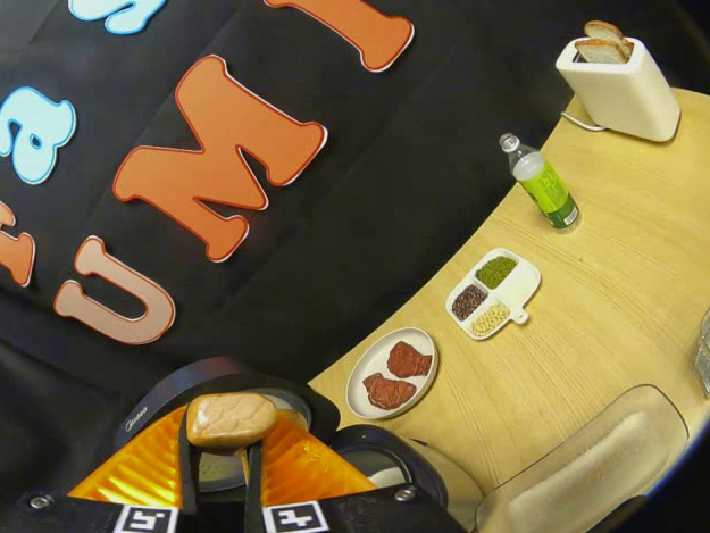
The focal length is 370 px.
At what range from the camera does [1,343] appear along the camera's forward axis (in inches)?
29.99

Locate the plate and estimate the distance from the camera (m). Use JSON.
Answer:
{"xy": [391, 373], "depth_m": 0.678}

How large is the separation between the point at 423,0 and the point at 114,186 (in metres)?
0.806

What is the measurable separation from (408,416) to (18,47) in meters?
1.192

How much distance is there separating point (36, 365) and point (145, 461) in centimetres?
123.8

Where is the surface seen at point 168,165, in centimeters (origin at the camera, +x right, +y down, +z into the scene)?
(-35.4, -22.8, 61.9)

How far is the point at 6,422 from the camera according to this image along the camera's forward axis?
582mm

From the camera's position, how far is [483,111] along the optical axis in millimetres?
682

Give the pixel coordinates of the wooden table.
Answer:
[621,282]

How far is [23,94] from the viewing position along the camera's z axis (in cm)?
46.1

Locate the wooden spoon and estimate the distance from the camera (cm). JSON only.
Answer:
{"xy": [230, 421], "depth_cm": 10.5}

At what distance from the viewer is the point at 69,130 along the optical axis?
0.535m

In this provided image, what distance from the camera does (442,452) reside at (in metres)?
0.470

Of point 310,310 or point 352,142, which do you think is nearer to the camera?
point 352,142

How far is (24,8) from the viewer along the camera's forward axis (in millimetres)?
356

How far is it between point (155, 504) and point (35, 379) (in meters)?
1.223

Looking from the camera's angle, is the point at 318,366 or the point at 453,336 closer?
the point at 453,336

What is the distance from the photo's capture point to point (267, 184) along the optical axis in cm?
68.3

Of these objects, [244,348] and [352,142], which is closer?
[352,142]

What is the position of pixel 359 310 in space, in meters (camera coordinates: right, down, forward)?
(0.014, 0.117, 0.865)
